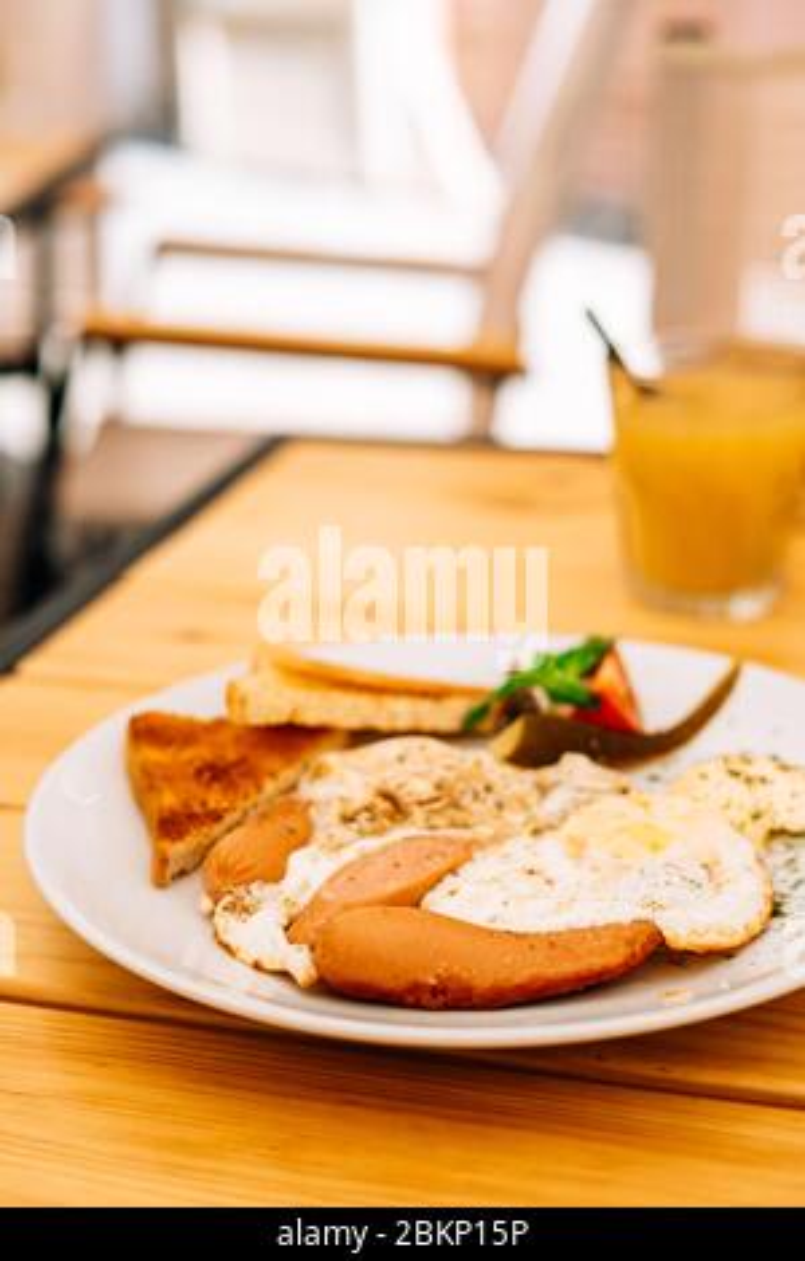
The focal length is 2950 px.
If I'm looking through this camera, how far away is the fried egg at column 621, row 875? A rough figure will do. Reply in plain English.
Somewhere near 95 cm.

In this photo, does the sliced sausage at column 468, row 959 lie less than 70 cm from the point the shot was taken from?
no

Camera-to-tomato slice at column 613, row 698 range? A rough figure will do. Reply in plain English.
Its depth is about 113 cm.

What's the range from the camera to the toasted bread slice at column 342, row 704? A rough figure will do. Reply in plain English.
Its depth is about 111 cm.

Estimate depth: the spot at pixel column 588, row 527. A rough figure will do. Reply in plain English.
The camera is 150 cm from the spot at pixel column 588, row 527.

what depth is the spot at pixel column 275, row 1082 at
A rough figure will do. Reply in plain English.
It's 93 cm away.

The toasted bread slice at column 342, row 704 and the tomato slice at column 613, row 698: distance? A rough figure will do. Reply in plain English.
My estimate is 10 cm.

